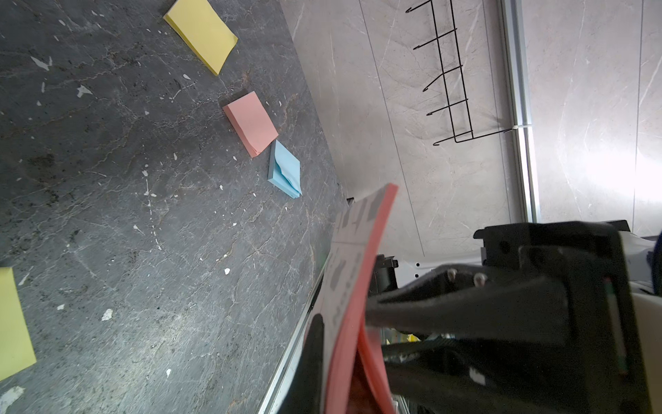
Does the spot at (375, 130) fall at a range of less than 34 centimeters from the camera? (yes/no)
no

Tell me the distance from the viewpoint to the spot at (157, 248). Report lengths in centimeters.
21.2 centimeters

Camera-to-spot at (139, 87) range in centimeters?
22.6 centimeters

The spot at (387, 108) vs the spot at (472, 269): is the first one farther from the camera? (yes/no)
yes

